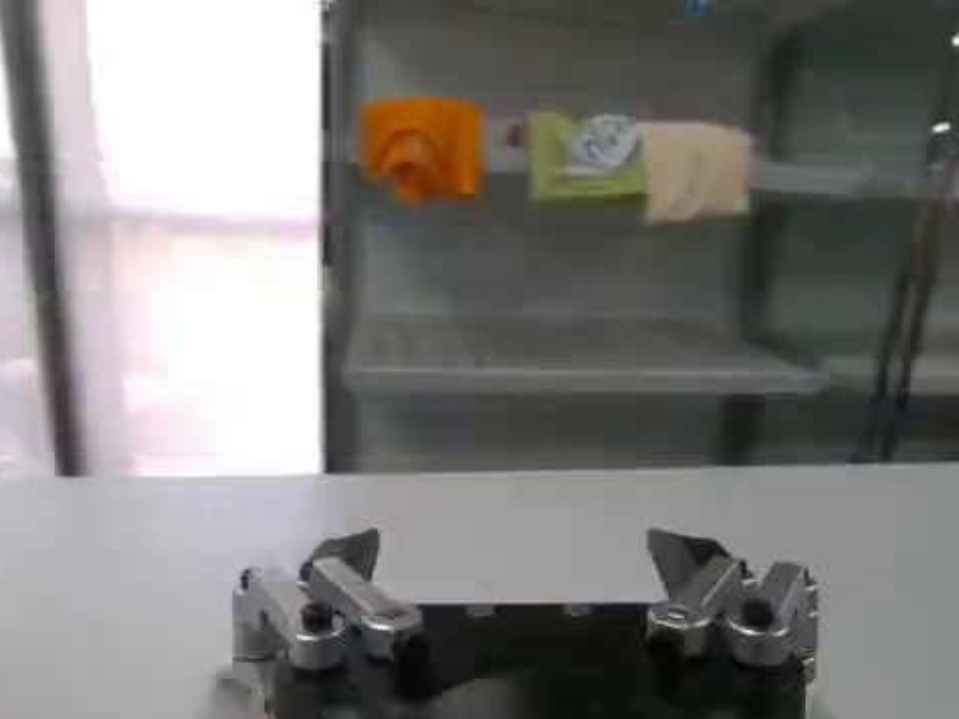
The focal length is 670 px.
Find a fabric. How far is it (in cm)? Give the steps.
Position in the image: (422, 138)
Endpoints: (362, 150), (479, 150)
Size in the image = 479 − 362 = 117 px
Physical size ≈ 18.1 cm
Distance from the camera = focal length × physical size / size in the image = 670 × 18.1 / 117 = 103.6 cm
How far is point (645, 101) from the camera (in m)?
1.467
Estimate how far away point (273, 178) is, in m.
1.565
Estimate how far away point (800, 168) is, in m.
1.151
